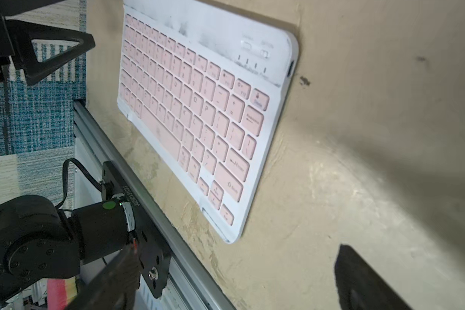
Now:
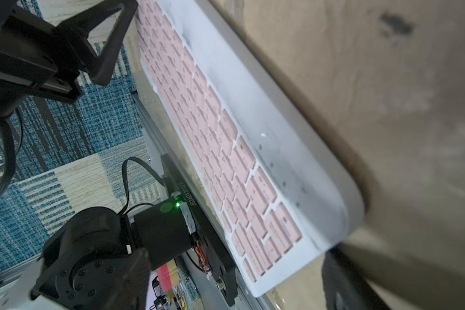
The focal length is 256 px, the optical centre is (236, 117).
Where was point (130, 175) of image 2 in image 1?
[45, 185]
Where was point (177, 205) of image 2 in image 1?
[120, 204]
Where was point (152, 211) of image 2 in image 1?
[94, 207]
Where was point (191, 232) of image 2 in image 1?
[129, 230]
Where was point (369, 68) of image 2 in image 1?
[293, 98]
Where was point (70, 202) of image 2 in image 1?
out of view
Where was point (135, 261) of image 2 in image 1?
on the gripper
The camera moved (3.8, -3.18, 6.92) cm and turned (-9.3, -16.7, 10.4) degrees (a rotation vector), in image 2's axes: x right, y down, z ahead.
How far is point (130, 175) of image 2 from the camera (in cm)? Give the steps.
Same point in image 1: (45, 185)
Lens distortion: small
Corrected for the turn = (45, 185) rotated by (9.3, 16.7, -10.4) degrees = (155, 157)
Disparity in x = 155 - 130 = 25 px
Pixels from centre = 155 - 236 = -81 px
Depth = (focal length * move right - pixels from centre * move ahead) / disparity = (256 * 3.8 - (-81) * 6.92) / 25 = (972.8 - (-560.52)) / 25 = 1533.32 / 25 = 61.3 cm
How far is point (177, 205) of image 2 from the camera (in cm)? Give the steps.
Same point in image 1: (120, 204)
Lens distortion: small, but non-square pixels can throw off triangulation
Depth by eye: about 30.4 cm
